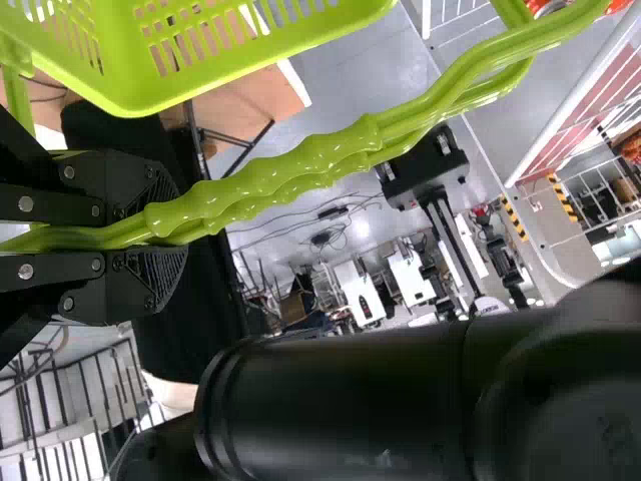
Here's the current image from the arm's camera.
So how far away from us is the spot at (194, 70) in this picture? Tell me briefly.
30.4 centimetres.
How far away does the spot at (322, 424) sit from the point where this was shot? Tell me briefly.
16.7 centimetres from the camera.
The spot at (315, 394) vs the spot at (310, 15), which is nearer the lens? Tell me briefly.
Looks like the spot at (315, 394).
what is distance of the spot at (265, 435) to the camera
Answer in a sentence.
That's 18.0 centimetres.
